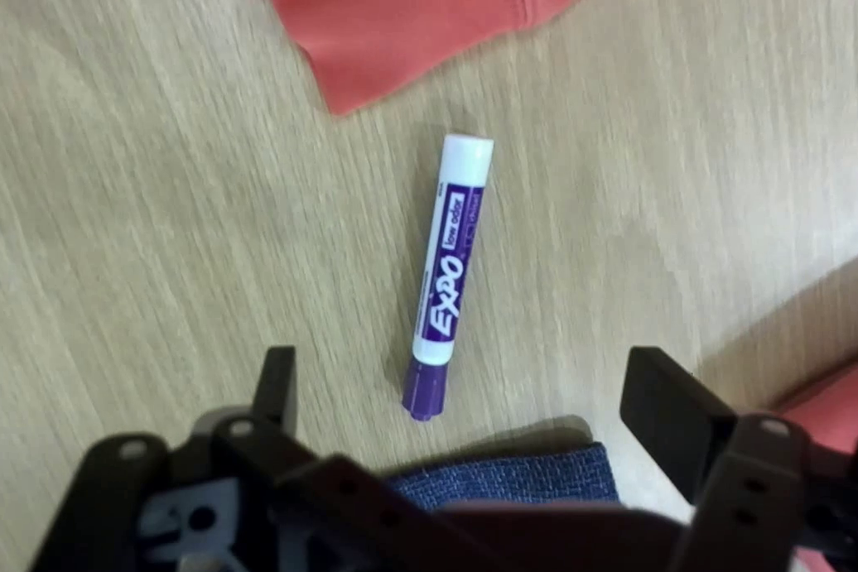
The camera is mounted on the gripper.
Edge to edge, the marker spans 1.6 centimeters.
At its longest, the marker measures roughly 11.6 centimeters.
